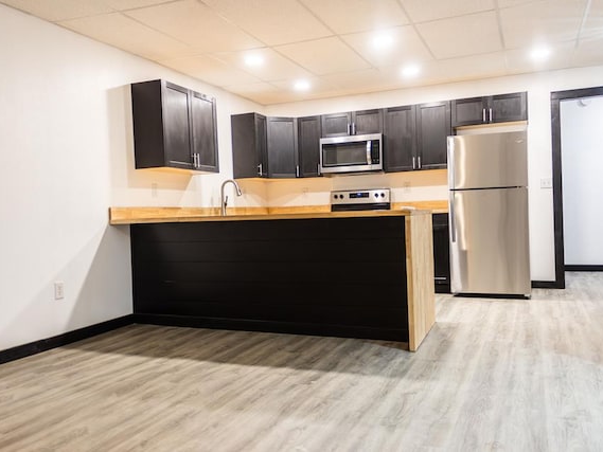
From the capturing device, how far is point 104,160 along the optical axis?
4131 mm

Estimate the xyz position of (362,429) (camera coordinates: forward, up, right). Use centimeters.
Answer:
(210, -84, 25)

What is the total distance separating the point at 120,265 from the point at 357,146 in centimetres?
308

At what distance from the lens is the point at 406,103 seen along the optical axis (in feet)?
20.2

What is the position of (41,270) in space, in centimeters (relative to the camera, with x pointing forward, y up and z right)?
(355, -31, -183)

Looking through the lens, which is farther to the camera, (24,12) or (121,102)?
(121,102)

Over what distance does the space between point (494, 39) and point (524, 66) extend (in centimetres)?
113

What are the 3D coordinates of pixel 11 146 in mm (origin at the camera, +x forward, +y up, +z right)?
(3341, 527, -1925)

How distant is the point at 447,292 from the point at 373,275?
227cm

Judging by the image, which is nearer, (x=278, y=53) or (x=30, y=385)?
(x=30, y=385)

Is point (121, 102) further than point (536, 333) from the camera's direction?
Yes

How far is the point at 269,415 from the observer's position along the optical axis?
226 centimetres

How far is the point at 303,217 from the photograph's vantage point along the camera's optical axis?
355 cm

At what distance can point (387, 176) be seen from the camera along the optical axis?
6.24 meters

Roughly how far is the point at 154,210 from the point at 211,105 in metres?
1.19

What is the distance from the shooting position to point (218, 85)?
18.6ft

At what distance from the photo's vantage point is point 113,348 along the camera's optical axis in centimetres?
357

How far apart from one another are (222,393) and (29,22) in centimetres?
287

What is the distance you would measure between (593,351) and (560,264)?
2.64m

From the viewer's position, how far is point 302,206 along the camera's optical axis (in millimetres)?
6700

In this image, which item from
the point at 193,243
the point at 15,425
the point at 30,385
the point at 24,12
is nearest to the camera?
the point at 15,425

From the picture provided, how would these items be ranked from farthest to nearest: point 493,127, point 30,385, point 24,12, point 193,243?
point 493,127, point 193,243, point 24,12, point 30,385

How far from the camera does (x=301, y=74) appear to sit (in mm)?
5336
